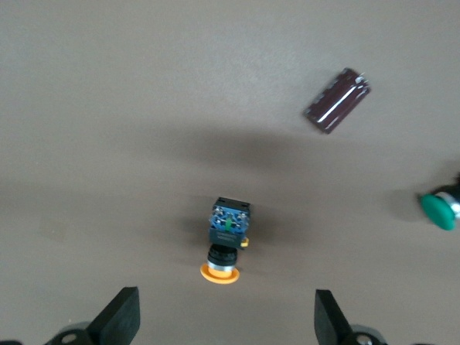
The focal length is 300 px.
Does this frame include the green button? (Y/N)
Y.
